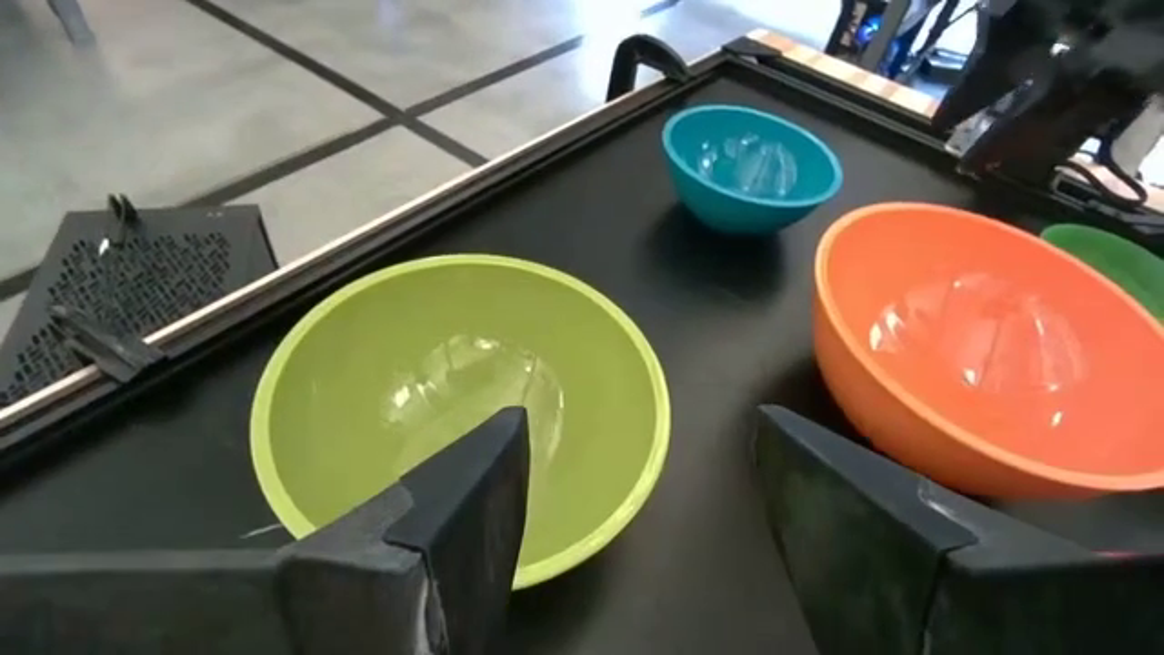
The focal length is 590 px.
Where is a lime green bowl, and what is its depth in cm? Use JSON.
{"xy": [462, 335], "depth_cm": 36.8}
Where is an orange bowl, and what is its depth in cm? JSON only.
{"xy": [992, 352], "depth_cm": 42.6}
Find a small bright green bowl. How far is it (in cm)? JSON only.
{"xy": [1104, 251], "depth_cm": 54.6}
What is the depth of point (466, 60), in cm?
288.5
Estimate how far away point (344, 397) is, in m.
0.32
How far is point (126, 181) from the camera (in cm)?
199.6
